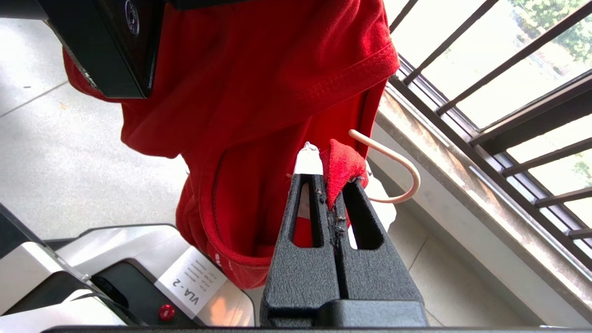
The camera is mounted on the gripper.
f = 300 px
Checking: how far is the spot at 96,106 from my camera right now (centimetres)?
97.6

